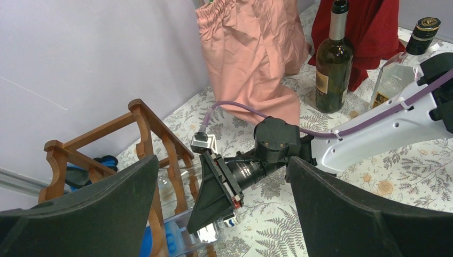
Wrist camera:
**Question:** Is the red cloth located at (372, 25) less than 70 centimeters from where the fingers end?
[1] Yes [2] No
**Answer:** [1]

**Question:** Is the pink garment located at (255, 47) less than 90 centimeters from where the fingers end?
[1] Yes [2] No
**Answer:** [1]

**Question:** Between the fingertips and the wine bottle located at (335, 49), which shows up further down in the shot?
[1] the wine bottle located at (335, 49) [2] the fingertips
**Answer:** [2]

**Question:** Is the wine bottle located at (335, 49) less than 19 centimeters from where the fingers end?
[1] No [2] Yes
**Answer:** [1]

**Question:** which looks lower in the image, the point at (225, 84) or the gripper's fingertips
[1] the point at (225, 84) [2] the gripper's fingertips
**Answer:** [2]

